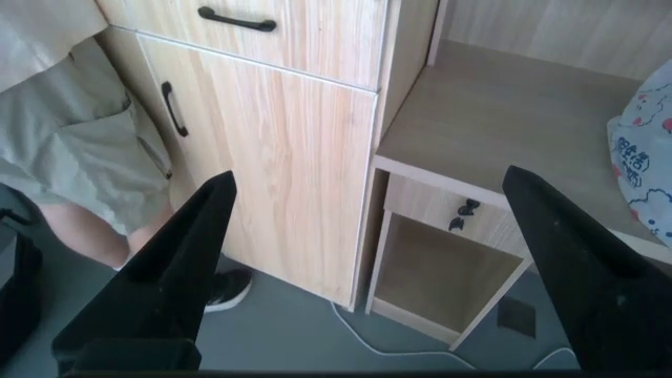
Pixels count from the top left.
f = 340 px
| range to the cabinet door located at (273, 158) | 68.4 cm |
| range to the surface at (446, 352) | 102.3 cm |
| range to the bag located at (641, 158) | 47.9 cm |
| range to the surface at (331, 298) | 103.9 cm |
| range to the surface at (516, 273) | 64.7 cm |
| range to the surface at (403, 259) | 106.1 cm |
